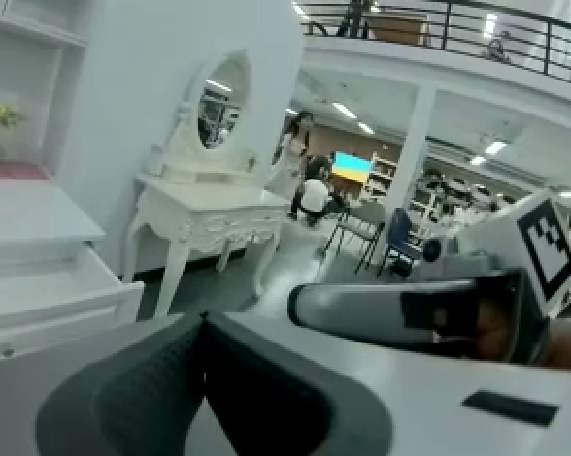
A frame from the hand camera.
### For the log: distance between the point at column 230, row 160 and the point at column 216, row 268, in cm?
Around 96.5 cm

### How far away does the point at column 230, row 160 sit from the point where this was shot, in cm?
Around 197.3 cm

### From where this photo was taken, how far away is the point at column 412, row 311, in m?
Around 0.161 m

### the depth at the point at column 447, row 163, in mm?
Around 5019 mm

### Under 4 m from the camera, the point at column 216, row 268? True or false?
True

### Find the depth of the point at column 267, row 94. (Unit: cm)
Around 213.0 cm

